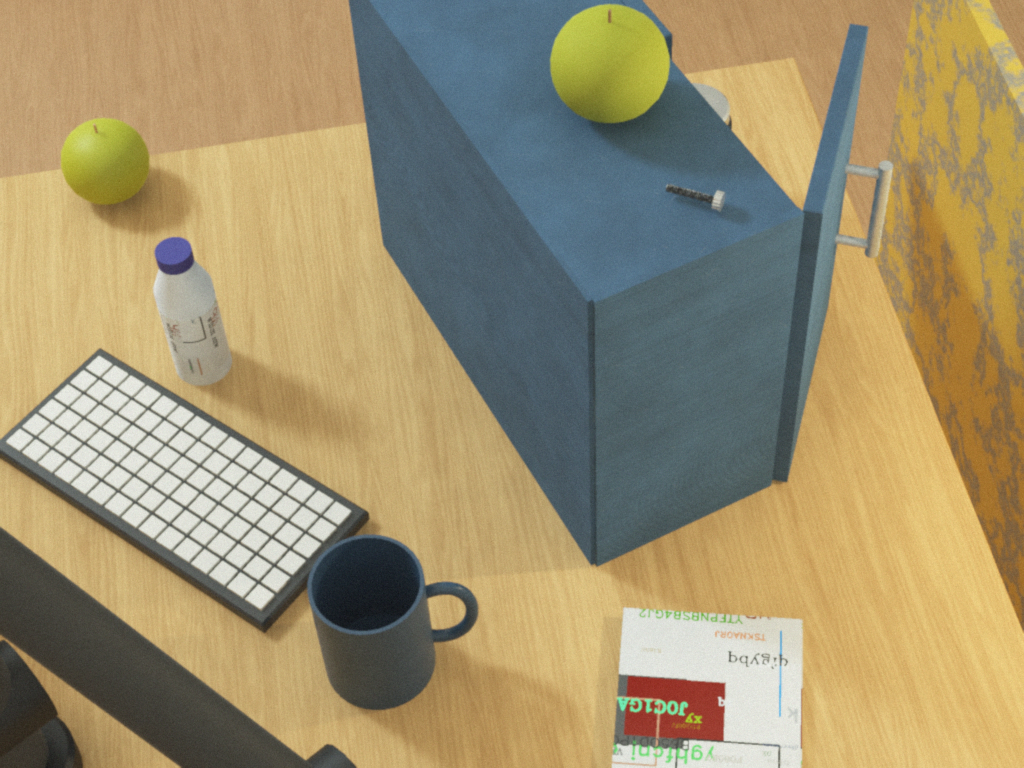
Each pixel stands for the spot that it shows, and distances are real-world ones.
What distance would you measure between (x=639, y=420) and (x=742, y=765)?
262mm

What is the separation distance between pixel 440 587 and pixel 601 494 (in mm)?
142

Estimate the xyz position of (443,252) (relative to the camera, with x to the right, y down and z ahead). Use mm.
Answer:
(-55, -106, 1506)

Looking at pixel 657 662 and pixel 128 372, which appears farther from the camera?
pixel 128 372

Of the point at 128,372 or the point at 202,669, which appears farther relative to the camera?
the point at 128,372

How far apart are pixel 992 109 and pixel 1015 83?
4.9 centimetres

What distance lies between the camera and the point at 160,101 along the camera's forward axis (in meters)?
2.723

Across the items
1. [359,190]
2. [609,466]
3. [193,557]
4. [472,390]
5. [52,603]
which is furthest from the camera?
[359,190]

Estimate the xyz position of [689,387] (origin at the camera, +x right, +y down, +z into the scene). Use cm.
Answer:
(12.8, 0.3, 134.7)

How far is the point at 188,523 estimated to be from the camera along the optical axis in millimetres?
1492

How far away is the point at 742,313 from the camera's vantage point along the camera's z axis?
1.310 m

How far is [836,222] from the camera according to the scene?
1472mm

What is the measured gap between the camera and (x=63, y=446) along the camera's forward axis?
154.5 centimetres

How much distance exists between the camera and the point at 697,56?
107.70 inches

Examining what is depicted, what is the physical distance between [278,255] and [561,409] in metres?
0.424

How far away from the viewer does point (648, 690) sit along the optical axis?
139.2 centimetres

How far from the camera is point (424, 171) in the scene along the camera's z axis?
4.793 feet
